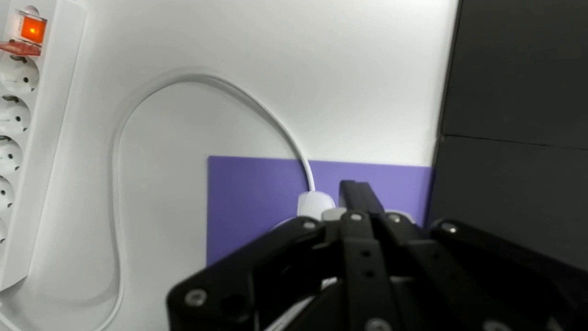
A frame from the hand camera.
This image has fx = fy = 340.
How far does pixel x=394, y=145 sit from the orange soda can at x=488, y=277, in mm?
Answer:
not visible
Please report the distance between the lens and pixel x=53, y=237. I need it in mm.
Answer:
398 millimeters
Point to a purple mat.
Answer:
x=248, y=193
